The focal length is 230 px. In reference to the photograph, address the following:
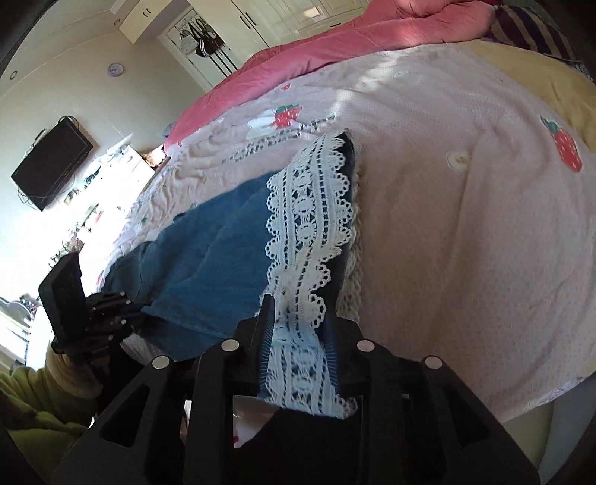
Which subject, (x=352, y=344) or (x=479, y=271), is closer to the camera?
(x=352, y=344)

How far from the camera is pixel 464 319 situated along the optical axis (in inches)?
3.81

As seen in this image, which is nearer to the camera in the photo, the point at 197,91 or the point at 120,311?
the point at 120,311

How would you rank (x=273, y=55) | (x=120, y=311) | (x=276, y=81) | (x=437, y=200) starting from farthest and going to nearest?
(x=273, y=55) → (x=276, y=81) → (x=120, y=311) → (x=437, y=200)

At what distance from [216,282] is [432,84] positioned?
37.2 cm

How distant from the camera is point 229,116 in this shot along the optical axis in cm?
67.1

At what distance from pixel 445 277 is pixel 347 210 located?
0.075 metres

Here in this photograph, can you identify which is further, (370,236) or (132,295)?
(132,295)

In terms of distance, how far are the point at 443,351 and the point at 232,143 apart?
0.540 m

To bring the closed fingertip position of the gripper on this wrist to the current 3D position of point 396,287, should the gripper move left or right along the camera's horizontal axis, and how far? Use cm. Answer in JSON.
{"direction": "right", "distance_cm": 6.0}

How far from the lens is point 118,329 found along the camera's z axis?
184 mm

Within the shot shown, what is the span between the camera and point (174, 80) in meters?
2.241

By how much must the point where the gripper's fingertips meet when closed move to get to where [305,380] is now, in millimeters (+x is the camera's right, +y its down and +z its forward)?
(4, 43, -11)

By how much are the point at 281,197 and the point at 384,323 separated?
0.115 meters

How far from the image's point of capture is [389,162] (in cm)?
18.5

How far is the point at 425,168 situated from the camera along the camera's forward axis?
0.160 metres

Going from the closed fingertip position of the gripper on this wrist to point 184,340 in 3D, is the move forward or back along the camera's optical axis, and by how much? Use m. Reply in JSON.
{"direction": "forward", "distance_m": 0.068}

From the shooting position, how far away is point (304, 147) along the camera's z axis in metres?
0.296

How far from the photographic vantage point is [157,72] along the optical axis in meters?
1.961

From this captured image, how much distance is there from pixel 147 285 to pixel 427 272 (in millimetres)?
350

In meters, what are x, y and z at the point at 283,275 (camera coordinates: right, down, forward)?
(-0.008, 0.019, 0.145)

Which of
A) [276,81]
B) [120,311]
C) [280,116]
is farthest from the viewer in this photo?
[276,81]

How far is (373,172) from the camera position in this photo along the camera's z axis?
188 millimetres

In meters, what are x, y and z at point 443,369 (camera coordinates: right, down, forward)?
(0.051, 0.043, 0.058)

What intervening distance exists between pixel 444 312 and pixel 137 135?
2762mm

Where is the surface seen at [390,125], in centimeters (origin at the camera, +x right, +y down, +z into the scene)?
(10.7, -13.7, 21.8)

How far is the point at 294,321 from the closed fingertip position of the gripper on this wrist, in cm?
0.9
